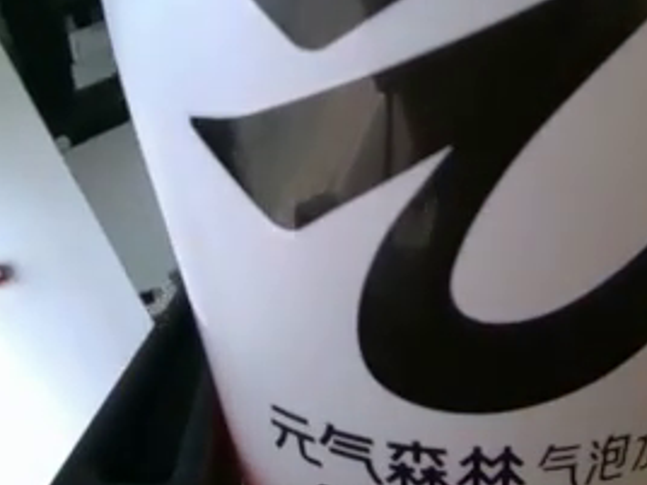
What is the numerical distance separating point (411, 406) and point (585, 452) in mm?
17

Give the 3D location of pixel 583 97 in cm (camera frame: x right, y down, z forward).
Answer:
(1.8, -1.0, 5.5)

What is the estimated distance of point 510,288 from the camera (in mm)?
62

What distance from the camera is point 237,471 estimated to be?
0.093 m

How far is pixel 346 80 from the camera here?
57mm

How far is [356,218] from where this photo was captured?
6.2 centimetres

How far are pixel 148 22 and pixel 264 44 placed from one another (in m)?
0.011

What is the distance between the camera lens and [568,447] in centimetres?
7.0

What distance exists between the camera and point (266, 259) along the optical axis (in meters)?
0.068

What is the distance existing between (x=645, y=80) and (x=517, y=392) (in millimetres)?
28

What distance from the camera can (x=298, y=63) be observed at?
5.8 cm

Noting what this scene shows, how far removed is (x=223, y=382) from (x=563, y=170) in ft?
0.142

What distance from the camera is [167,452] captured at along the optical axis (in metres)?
0.087

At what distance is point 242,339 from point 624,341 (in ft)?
0.113

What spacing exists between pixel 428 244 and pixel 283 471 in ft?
0.108

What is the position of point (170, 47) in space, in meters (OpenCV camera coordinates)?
(-0.011, -0.015, 0.063)

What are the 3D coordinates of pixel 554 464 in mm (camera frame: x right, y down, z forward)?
(21, 20, 71)

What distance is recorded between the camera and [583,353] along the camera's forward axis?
2.57 inches
